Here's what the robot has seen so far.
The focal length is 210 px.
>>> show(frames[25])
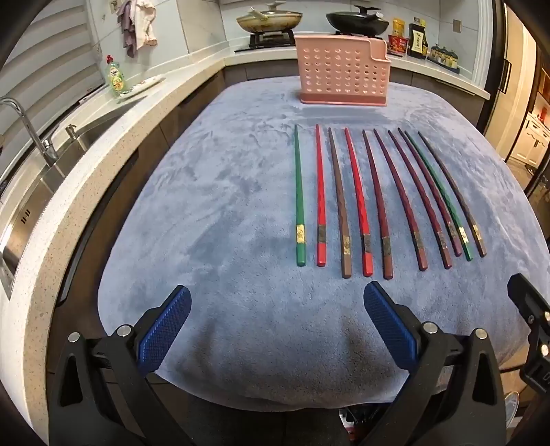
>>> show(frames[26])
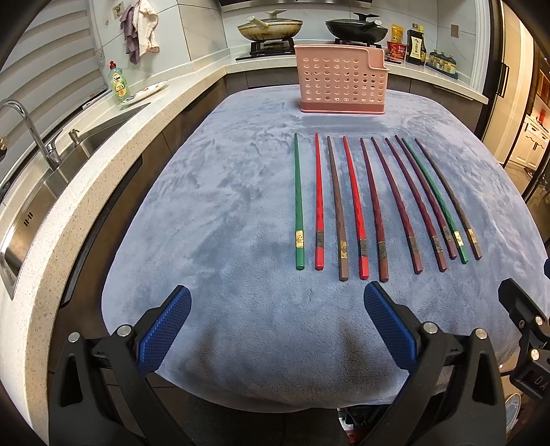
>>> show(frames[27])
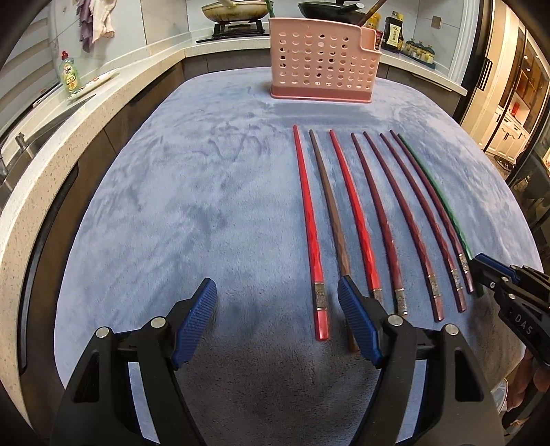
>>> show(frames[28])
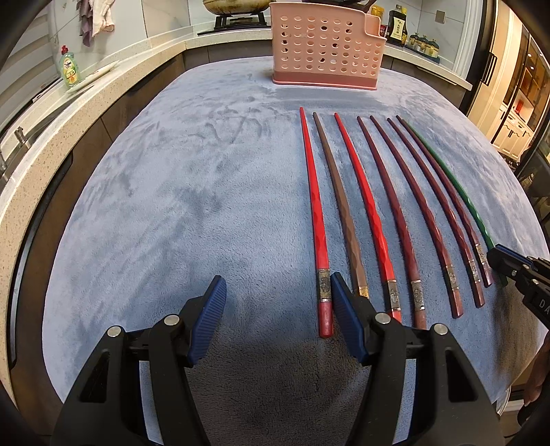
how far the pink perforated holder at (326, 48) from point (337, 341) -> About 35.5 centimetres
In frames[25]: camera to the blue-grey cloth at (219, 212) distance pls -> About 22.6 centimetres
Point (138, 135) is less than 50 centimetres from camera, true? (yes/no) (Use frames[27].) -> Yes
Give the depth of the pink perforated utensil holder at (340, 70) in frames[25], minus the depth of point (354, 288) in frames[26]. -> 13.9 centimetres
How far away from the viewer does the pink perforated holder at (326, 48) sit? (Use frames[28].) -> About 23.0 centimetres
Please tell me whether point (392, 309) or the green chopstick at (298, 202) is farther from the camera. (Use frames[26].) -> The green chopstick at (298, 202)
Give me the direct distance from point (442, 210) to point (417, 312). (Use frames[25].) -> About 12.6 centimetres
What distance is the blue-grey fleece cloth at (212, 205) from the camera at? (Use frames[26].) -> About 25.0 centimetres
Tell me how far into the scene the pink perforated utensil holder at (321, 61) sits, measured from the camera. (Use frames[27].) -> About 25.2 centimetres
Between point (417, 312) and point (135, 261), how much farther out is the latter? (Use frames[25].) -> About 6.5 centimetres
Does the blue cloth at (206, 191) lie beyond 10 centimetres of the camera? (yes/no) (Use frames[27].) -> Yes
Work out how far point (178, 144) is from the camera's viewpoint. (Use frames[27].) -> About 23.8 centimetres
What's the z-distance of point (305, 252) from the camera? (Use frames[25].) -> About 18.4 centimetres
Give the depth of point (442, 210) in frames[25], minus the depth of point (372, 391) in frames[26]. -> 7.8 centimetres
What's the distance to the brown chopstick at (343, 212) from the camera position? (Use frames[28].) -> About 14.3 centimetres
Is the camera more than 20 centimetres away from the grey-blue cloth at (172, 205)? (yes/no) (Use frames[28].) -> No
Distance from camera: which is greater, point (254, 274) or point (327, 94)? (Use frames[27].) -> Point (327, 94)
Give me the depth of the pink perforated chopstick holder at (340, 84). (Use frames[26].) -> About 33.1 centimetres
